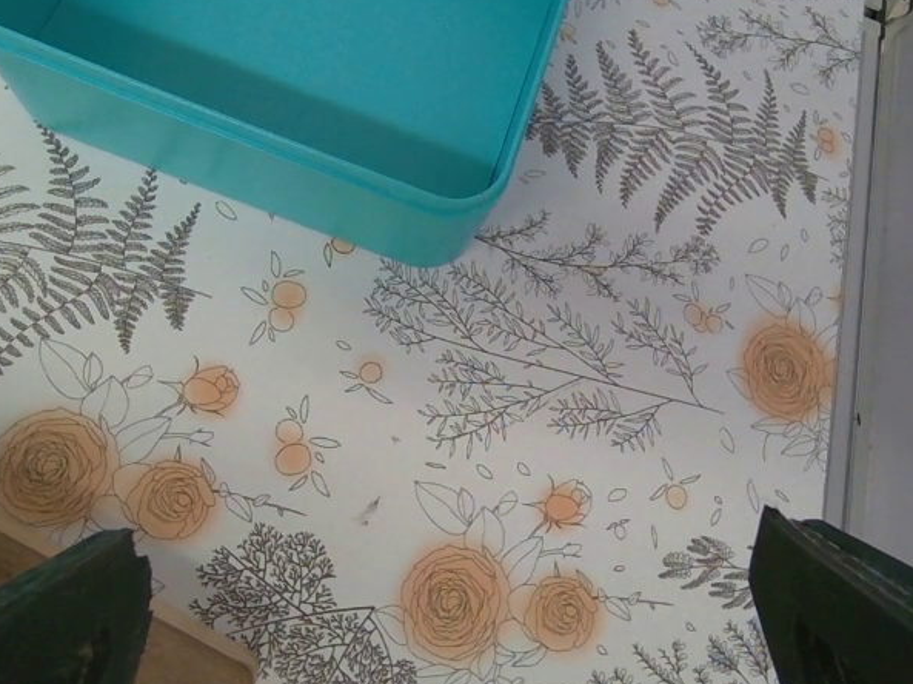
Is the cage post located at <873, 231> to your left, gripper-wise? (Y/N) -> N
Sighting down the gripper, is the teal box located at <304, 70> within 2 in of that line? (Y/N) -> N
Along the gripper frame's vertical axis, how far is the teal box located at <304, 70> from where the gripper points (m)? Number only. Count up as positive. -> 0.052
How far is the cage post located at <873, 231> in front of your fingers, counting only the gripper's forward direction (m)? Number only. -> 0.267
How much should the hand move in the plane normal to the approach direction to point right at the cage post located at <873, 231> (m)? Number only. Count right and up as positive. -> (0.213, -0.030)
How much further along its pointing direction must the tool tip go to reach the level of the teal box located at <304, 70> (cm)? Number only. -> 21.9
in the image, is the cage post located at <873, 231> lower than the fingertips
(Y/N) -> N
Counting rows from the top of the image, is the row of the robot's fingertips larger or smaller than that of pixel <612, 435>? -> larger
